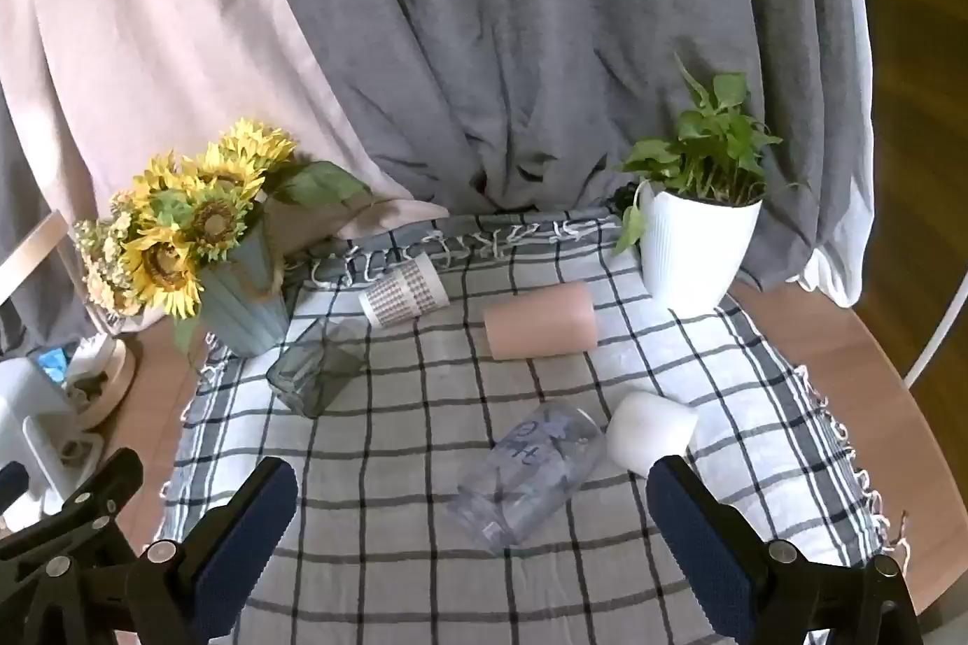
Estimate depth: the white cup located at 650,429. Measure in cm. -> 30.5 cm
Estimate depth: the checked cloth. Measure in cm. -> 27.1 cm
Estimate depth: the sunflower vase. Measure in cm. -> 43.4 cm
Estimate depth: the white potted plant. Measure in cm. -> 38.7 cm
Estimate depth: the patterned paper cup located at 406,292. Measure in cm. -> 47.8 cm
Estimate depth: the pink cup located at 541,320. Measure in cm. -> 41.0 cm
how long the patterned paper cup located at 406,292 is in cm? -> 9.3 cm
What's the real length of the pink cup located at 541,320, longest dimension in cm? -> 10.6 cm
